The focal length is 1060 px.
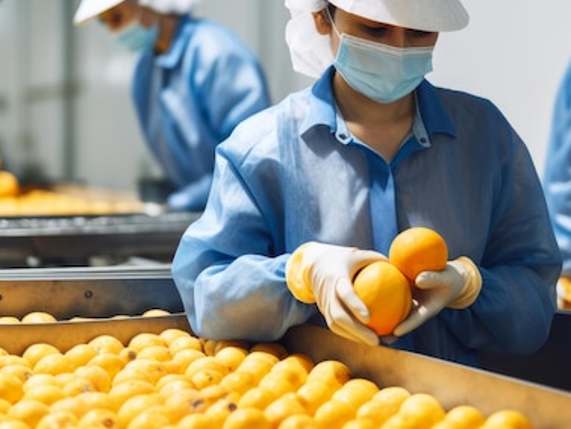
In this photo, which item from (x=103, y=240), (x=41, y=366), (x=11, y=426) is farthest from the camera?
(x=103, y=240)

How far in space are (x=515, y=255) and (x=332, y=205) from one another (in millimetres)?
402

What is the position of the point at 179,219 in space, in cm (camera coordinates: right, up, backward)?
(-40, -2, -398)

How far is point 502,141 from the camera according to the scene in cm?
212

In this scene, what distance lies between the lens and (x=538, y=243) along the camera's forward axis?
83.5 inches

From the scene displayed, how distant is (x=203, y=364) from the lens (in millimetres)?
1909

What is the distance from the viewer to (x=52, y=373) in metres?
1.95

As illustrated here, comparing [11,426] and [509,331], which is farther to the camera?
[509,331]

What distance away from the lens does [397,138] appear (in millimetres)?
2079

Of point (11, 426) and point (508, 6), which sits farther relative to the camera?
point (508, 6)

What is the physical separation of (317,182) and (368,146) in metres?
0.12

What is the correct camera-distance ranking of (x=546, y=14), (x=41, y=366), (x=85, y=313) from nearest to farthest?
(x=41, y=366) < (x=85, y=313) < (x=546, y=14)

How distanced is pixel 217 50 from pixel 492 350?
8.92ft

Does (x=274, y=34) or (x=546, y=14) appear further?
(x=274, y=34)

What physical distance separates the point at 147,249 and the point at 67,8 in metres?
7.15

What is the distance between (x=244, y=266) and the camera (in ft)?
6.48

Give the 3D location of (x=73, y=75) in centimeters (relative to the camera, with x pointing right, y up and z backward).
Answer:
(-202, 133, -1009)

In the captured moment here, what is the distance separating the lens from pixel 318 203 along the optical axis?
2031 mm

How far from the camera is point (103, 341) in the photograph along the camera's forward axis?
214 centimetres

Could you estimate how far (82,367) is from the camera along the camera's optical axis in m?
1.95

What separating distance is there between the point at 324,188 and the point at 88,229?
5.68ft

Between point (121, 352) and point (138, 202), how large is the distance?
3054 mm

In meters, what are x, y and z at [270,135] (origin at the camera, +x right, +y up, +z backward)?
(-0.03, 0.15, -2.06)
